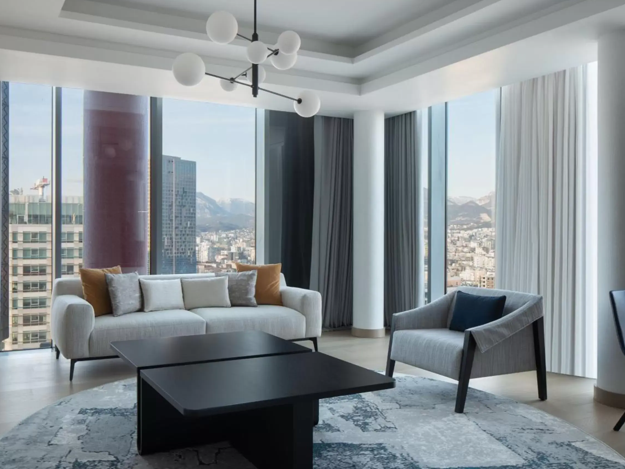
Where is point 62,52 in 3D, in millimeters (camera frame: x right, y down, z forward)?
(-1839, -1333, 4348)

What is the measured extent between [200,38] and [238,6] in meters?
0.38

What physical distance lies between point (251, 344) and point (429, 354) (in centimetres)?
122

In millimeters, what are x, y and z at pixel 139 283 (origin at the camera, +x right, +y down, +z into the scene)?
(-1484, 421, 5046)

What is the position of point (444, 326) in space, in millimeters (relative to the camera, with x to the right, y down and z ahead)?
(1005, 706, 4533)

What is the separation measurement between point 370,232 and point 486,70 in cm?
218

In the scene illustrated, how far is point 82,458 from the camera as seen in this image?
9.37 ft

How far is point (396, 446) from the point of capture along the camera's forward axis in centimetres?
307

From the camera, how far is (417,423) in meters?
3.44

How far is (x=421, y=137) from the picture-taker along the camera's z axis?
6.44m

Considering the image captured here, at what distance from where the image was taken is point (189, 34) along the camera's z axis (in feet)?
14.7

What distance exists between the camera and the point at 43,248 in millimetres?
5543

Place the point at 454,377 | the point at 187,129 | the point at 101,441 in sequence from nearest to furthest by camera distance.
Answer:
the point at 101,441 < the point at 454,377 < the point at 187,129

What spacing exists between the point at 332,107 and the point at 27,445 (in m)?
4.38

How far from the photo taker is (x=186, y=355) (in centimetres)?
321

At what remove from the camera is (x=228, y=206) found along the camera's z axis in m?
6.55

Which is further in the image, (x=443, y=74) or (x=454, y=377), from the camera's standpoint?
(x=443, y=74)

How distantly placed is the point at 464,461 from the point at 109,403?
221cm

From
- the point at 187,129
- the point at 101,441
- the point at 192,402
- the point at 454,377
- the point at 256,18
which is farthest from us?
the point at 187,129

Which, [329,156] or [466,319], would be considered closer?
[466,319]

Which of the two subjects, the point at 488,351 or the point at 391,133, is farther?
the point at 391,133

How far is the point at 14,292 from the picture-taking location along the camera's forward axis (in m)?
5.43

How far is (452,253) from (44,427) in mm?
4184
